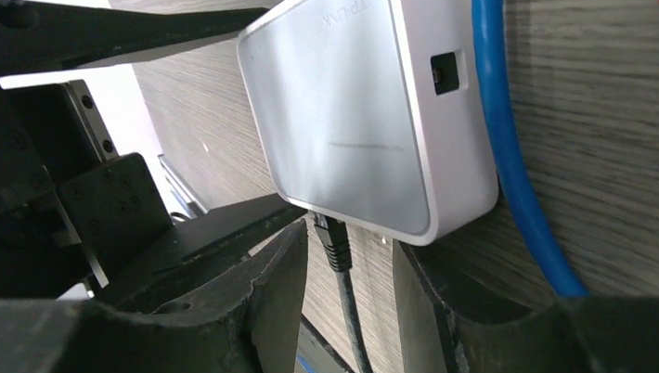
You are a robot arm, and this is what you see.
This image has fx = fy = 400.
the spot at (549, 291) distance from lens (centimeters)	10
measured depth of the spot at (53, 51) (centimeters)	12
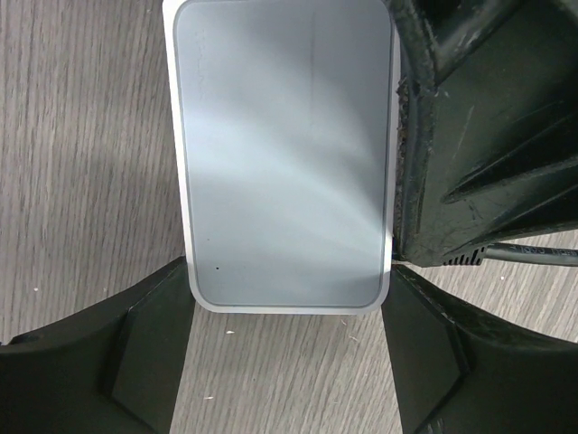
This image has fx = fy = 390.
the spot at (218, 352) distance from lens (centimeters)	17
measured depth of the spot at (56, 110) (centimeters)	14
